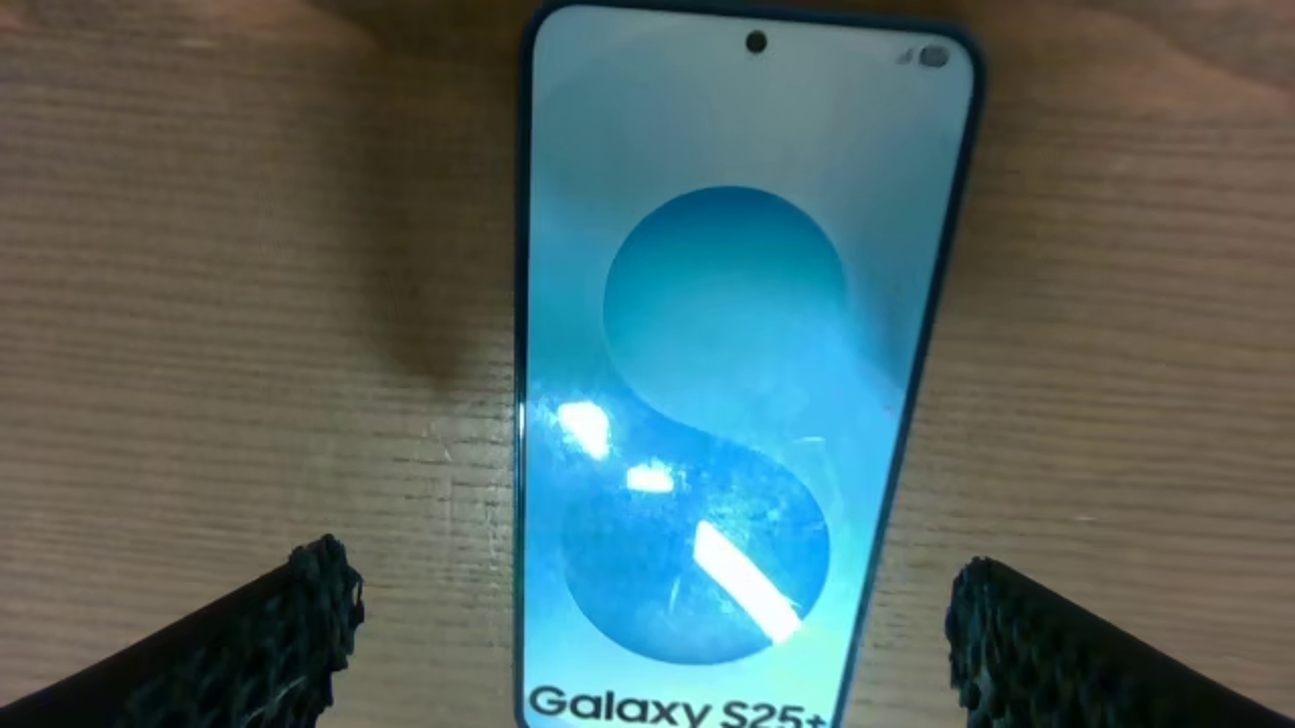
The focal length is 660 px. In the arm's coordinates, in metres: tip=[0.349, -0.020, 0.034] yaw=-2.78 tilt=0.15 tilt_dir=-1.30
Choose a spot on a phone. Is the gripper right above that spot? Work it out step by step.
Phone: pixel (731, 365)
Going straight down, the gripper lands at: (645, 479)
Offset right in the picture ~ 0.016 m
Offset up in the picture ~ 0.024 m
Picture right, in the arm's axes = (cos(yaw), sin(yaw)) = (cos(-2.78), sin(-2.78)) = (-0.935, -0.354)
Picture up, in the arm's axes = (-sin(yaw), cos(yaw)) = (0.354, -0.935)
Move = offset right * picture right + offset up * picture up = 0.016 * (-0.935, -0.354) + 0.024 * (0.354, -0.935) = (-0.006, -0.028) m
Target = tip + move = (0.349, -0.020) + (-0.006, -0.028) = (0.343, -0.048) m
Distance to move = sqrt((-0.006)**2 + (-0.028)**2) = 0.029 m
Lined up (within 0.02 m)? 0.029 >= 0.02, so no
